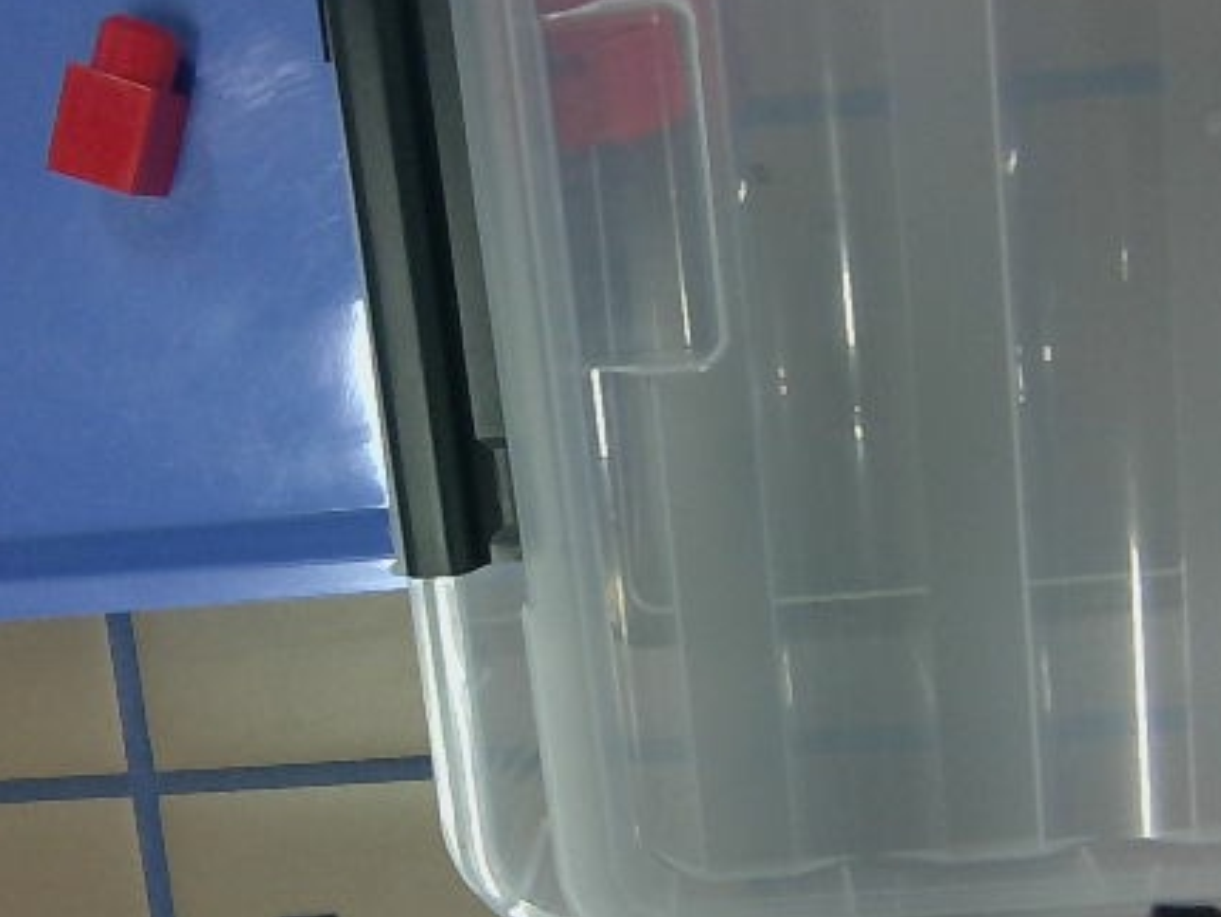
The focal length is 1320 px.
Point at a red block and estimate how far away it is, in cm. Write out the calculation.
Pixel: (120, 129)
Edges: (107, 186), (141, 22)
Size in the image = √((141 - 107)² + (186 - 22)²) = 167 px
Physical size ≈ 5.7 cm
Depth = focal length × physical size / size in the image = 1320 × 5.7 / 167 = 45.1 cm
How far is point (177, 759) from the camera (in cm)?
51.6
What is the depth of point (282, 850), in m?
0.52
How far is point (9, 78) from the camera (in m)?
0.47
